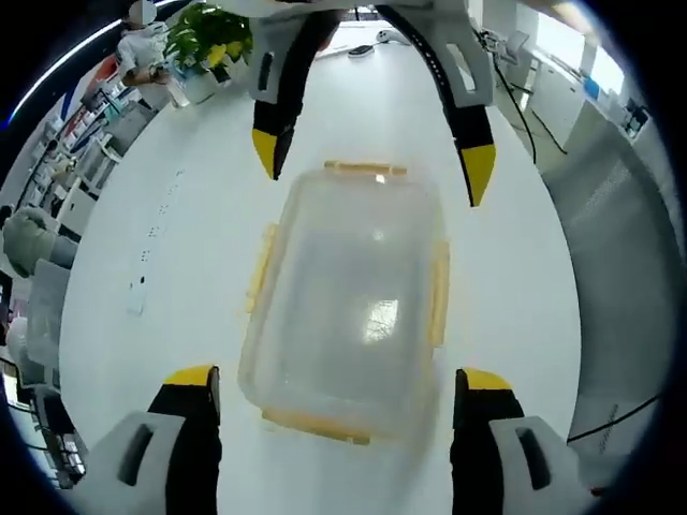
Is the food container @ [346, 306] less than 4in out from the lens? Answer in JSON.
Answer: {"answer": false}
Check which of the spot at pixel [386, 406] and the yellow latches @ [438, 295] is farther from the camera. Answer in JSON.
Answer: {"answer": "yellow latches @ [438, 295]"}
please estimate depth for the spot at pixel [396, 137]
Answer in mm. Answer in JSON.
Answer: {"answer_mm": 266}
